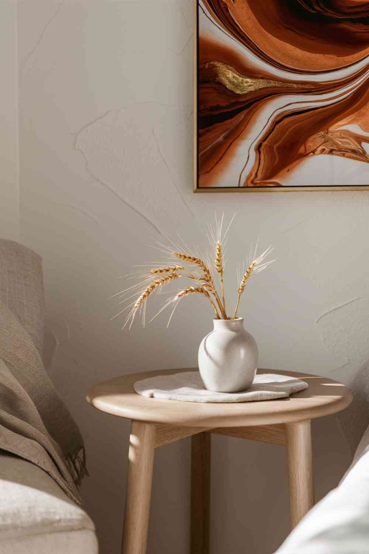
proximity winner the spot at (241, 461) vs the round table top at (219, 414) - the round table top at (219, 414)
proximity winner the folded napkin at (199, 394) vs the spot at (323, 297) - the folded napkin at (199, 394)
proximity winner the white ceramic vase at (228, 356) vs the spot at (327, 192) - the white ceramic vase at (228, 356)
